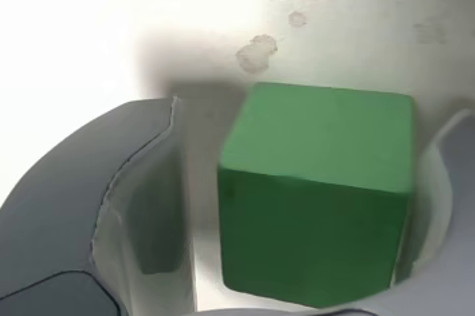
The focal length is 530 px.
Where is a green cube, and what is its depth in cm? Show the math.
Location: (317, 161)
Endpoints: (219, 189), (410, 205)
Apparent span = sqrt((410 - 219)**2 + (205 - 189)**2) = 192 px
Physical span ~ 3.9 cm
Distance = focal length * physical span / apparent span = 530 * 3.9 / 192 = 10.8 cm
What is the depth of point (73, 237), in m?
0.081
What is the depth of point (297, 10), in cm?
12.8
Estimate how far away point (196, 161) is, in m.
0.166
